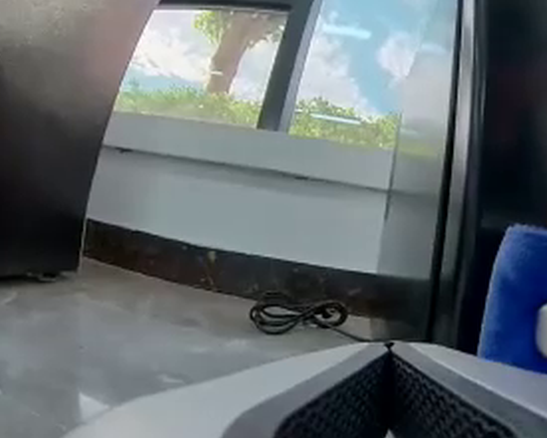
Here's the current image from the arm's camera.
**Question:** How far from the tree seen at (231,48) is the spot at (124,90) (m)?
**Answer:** 0.511 metres or so.

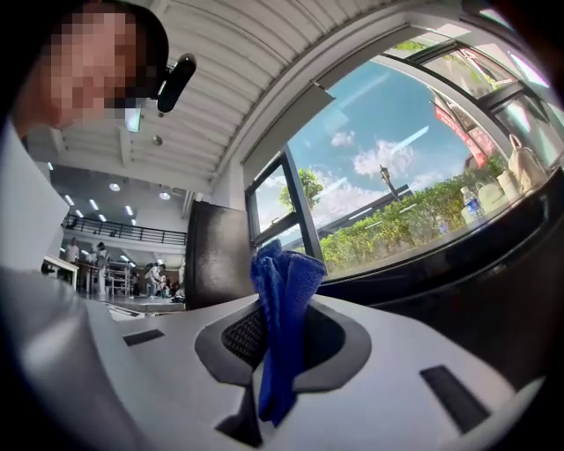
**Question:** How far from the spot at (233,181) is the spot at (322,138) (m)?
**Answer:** 1.473 metres or so.

